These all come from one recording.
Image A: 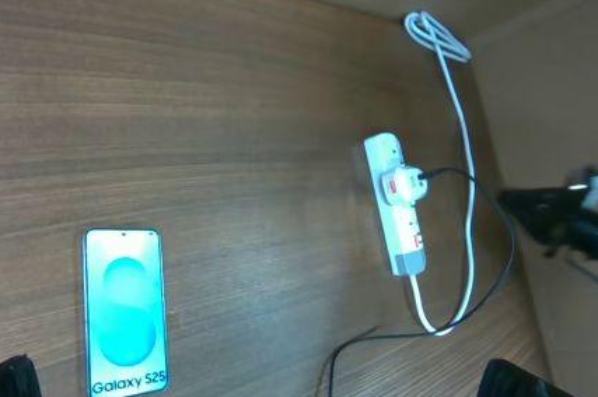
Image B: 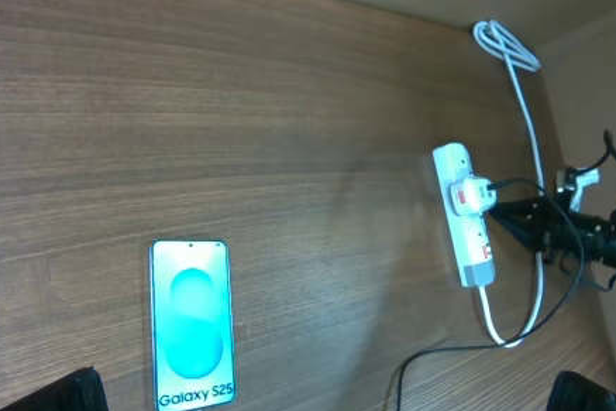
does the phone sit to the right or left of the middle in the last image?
Left.

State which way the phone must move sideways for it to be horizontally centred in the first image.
Right.

